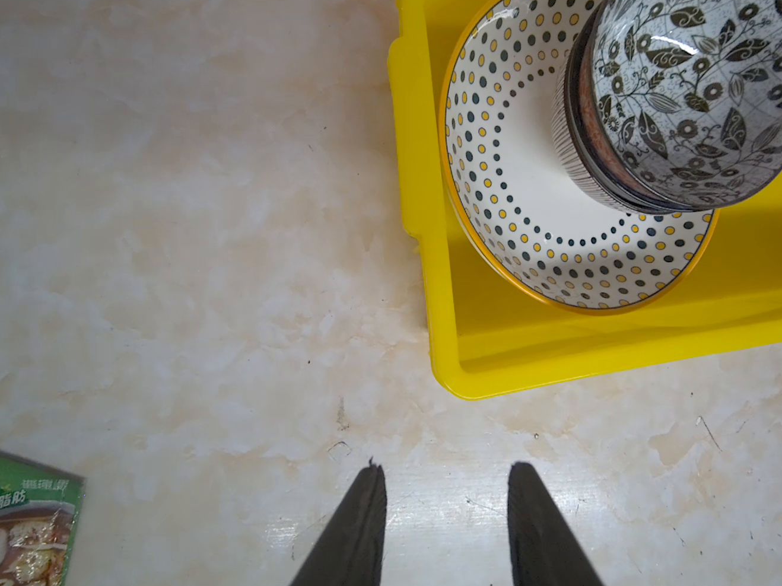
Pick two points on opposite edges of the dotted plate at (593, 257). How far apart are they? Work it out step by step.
Real size ~ 19.2 cm
Edges: (489, 11), (631, 307)
Size in pixels = sqrt((631 - 489)**2 + (307 - 11)**2) = 328 px
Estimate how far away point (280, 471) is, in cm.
26.3
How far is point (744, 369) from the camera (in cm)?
34.1
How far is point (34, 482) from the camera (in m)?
0.231
